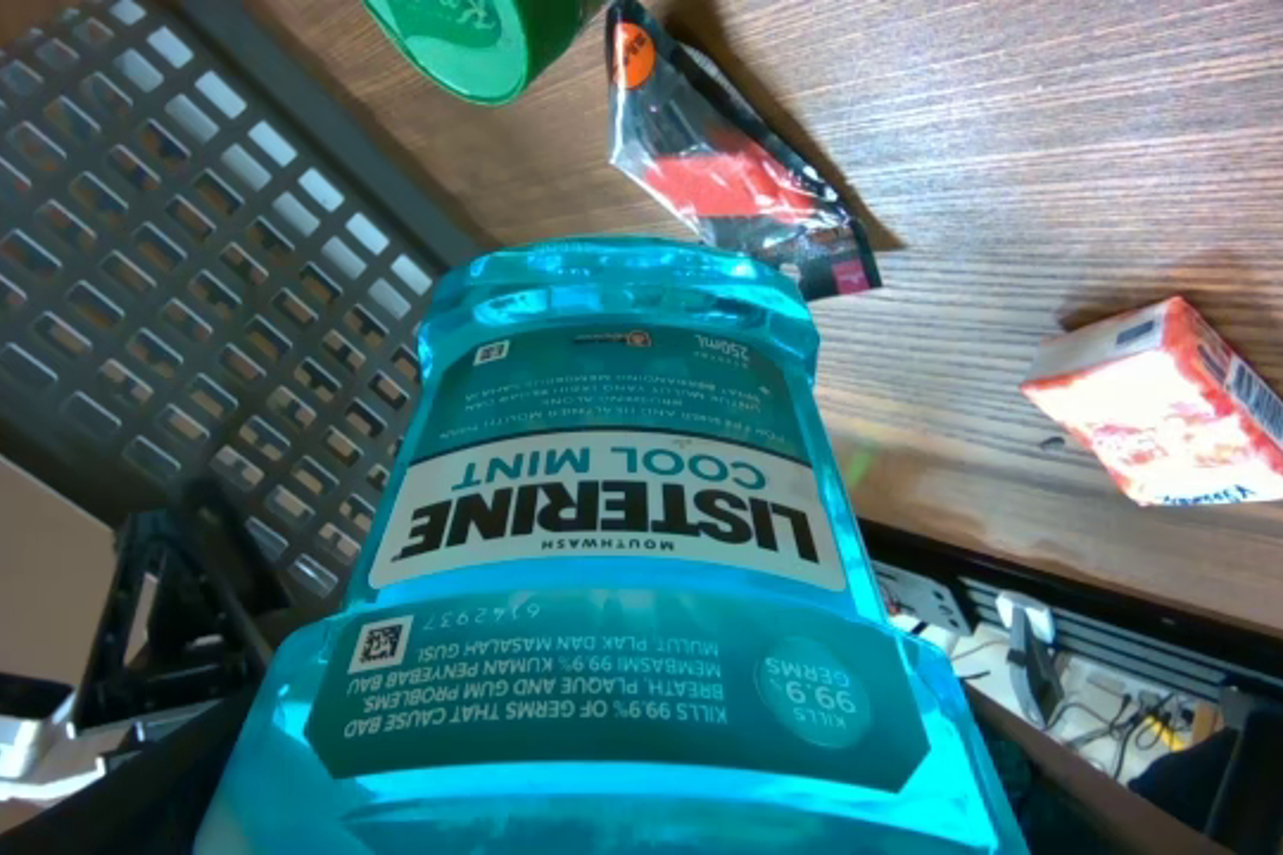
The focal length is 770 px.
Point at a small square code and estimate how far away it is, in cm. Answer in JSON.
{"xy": [388, 632], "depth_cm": 7.6}
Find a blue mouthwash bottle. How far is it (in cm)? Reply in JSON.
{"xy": [609, 675], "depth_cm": 6.8}
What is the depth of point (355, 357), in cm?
46.9
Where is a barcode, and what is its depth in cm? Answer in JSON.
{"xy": [1258, 400], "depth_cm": 23.5}
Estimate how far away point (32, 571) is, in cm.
67.0
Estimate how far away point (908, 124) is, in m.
0.247
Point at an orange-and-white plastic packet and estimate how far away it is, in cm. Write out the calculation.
Location: (1141, 381)
Edges: (1086, 328), (1259, 501)
Span in the image = √((1259 - 1086)² + (501 - 328)²) = 245 px
True span ≈ 7.6 cm
Depth = focal length × true span / span in the image = 770 × 7.6 / 245 = 23.9 cm
